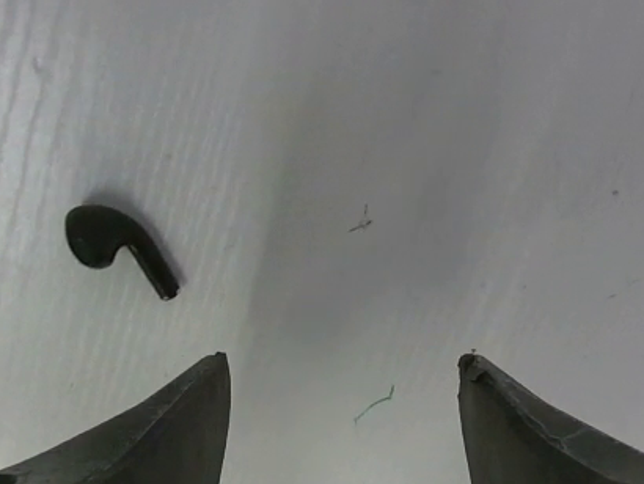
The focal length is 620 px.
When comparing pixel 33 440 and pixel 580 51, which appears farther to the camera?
pixel 33 440

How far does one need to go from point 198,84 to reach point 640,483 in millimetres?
122

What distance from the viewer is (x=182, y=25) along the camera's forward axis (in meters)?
0.143

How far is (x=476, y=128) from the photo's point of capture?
0.521 ft

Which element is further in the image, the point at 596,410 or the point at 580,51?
the point at 596,410

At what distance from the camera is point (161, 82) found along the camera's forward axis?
0.147 m

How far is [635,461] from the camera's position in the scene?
0.080 m

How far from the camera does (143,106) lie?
0.486 ft

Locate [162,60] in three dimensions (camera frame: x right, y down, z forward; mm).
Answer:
(-36, -41, 145)

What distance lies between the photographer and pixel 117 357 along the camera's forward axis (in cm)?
17.1

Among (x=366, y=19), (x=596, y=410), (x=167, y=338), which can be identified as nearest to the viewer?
(x=366, y=19)

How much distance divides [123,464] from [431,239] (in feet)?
0.357

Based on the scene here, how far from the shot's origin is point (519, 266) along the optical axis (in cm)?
17.5

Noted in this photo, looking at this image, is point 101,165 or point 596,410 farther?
point 596,410

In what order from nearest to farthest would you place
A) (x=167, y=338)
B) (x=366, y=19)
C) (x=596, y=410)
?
(x=366, y=19) < (x=167, y=338) < (x=596, y=410)

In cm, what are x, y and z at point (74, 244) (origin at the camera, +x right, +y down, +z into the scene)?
(-5.9, 0.1, 14.9)

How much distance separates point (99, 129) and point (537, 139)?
110 millimetres

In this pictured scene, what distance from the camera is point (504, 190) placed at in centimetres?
16.6

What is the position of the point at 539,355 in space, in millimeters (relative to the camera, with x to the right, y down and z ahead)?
(68, 36, 187)

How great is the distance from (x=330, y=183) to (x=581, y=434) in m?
0.090

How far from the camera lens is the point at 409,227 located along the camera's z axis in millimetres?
167

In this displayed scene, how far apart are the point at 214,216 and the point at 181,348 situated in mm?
40

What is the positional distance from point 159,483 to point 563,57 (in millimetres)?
135
